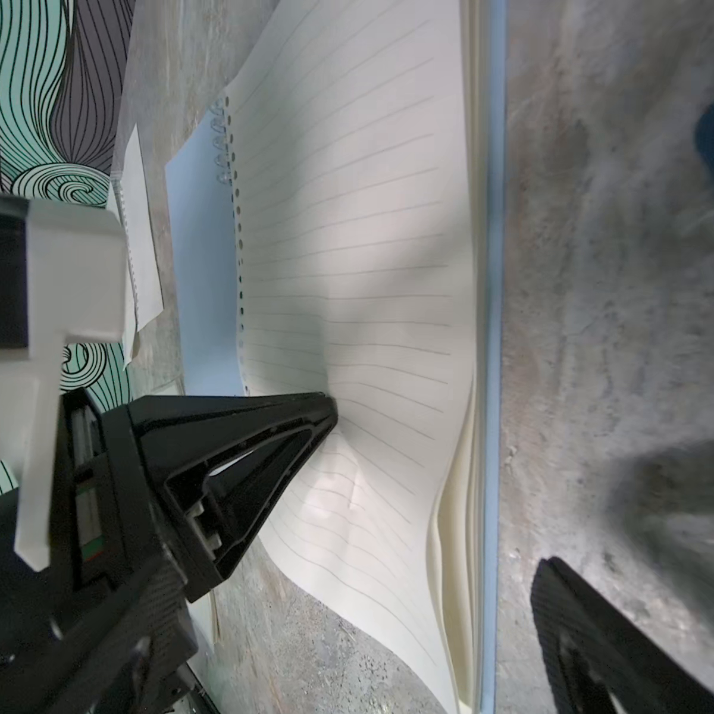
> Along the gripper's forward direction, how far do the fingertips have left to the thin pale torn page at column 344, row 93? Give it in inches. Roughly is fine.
5 inches
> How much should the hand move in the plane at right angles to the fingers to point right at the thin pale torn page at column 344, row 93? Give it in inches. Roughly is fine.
left: 0 inches / up: 4 inches
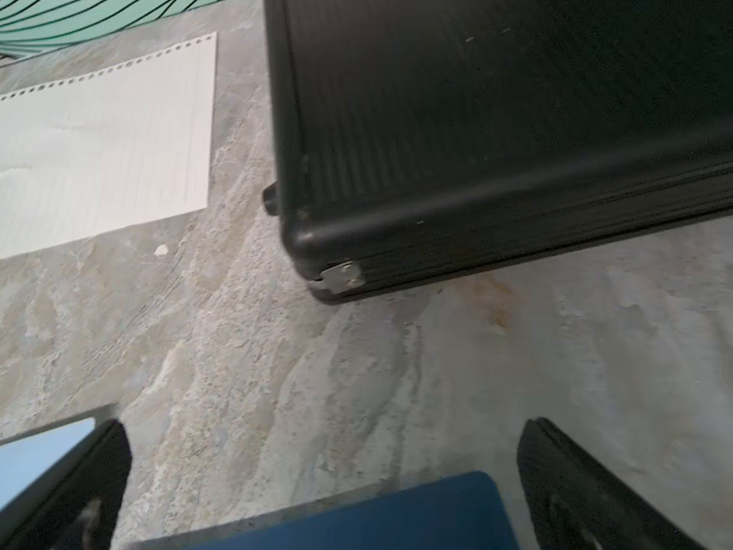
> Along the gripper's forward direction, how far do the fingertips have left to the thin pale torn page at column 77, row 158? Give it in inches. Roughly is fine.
9 inches
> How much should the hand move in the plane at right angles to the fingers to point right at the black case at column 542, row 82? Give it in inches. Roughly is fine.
right: 3 inches / up: 3 inches
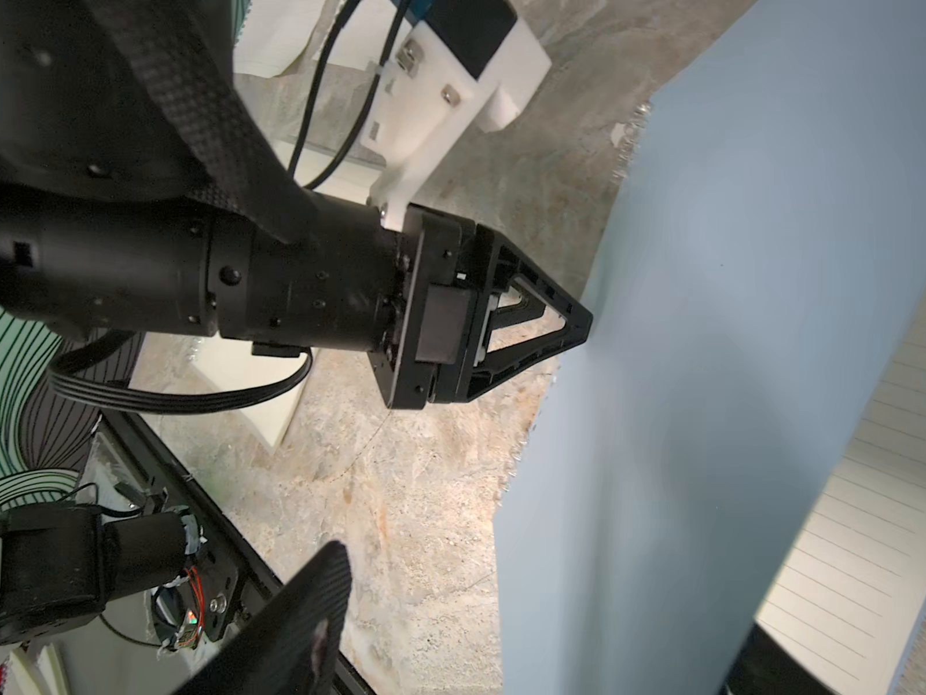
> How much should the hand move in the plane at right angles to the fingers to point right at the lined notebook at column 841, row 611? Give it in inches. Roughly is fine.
right: 6 inches / down: 3 inches
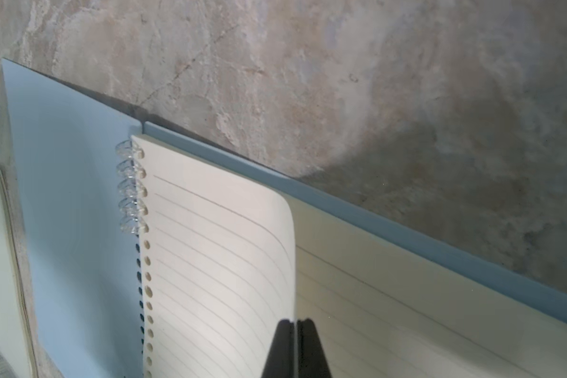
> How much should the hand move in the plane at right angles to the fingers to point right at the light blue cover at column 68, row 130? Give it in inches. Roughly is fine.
left: 5 inches / up: 1 inch
